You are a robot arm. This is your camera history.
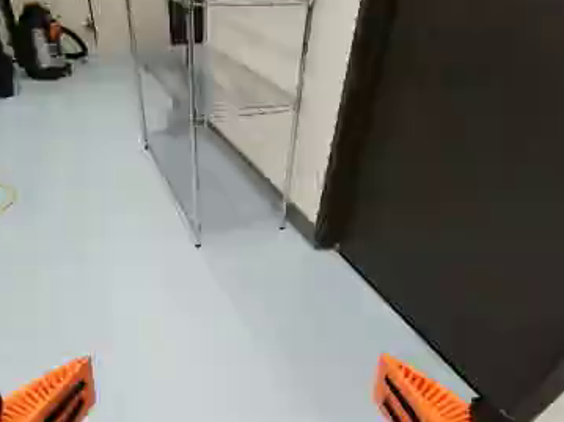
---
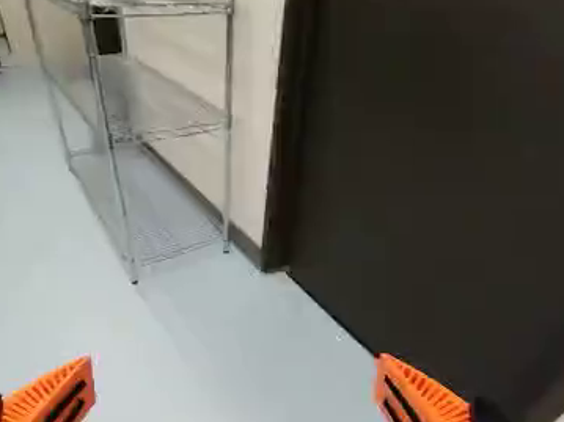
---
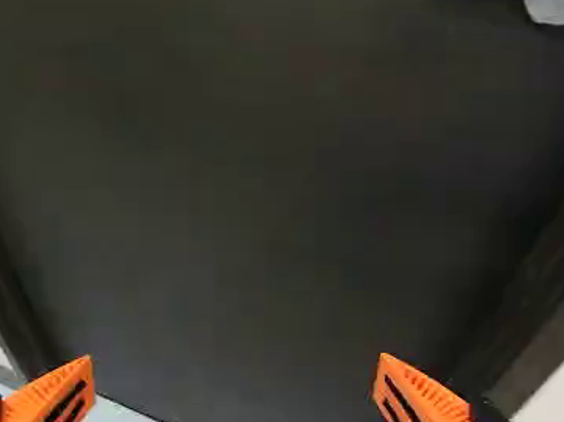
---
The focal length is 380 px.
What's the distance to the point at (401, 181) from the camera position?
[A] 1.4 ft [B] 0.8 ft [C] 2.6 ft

[A]

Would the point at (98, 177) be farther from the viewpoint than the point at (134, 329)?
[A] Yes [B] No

[B]

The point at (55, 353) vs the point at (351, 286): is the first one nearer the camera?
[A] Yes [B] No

[B]

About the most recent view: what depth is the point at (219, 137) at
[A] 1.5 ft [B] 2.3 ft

[A]

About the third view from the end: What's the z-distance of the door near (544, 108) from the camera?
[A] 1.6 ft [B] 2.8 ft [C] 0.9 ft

[B]

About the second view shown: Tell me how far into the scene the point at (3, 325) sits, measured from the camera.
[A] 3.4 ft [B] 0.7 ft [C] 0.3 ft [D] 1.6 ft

[A]

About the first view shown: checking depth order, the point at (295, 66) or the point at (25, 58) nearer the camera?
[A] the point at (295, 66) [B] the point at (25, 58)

[A]

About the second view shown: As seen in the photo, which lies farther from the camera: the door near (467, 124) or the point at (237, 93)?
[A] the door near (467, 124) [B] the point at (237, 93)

[B]

